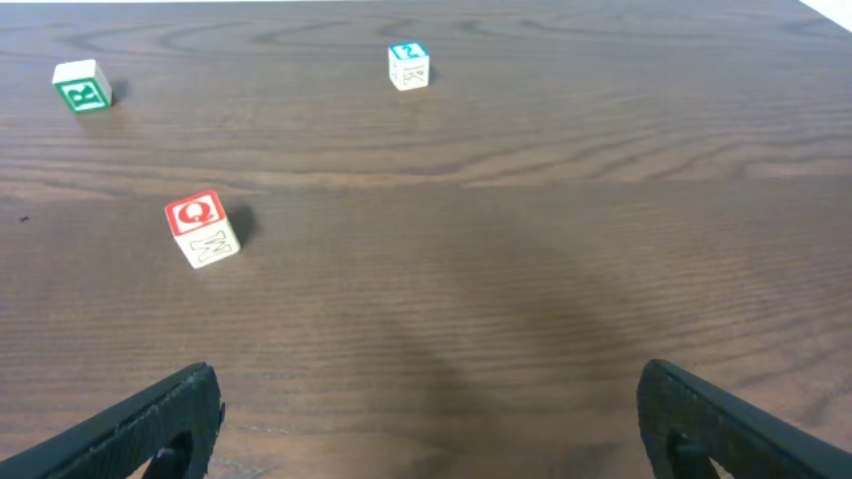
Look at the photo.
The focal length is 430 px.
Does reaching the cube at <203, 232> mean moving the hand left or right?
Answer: Left.
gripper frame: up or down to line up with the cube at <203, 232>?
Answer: Down.
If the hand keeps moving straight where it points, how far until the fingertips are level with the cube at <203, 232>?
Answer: Around 6.2 in.
